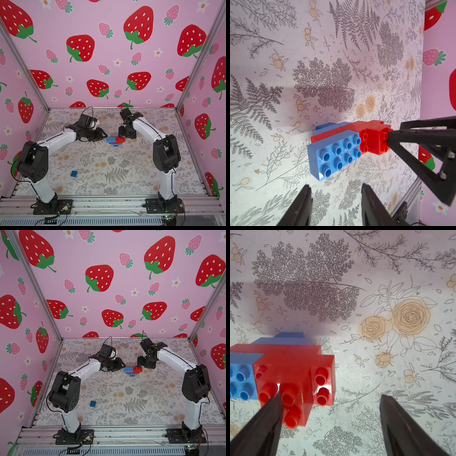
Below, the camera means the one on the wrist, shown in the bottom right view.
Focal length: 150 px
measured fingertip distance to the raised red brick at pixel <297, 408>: 26 mm
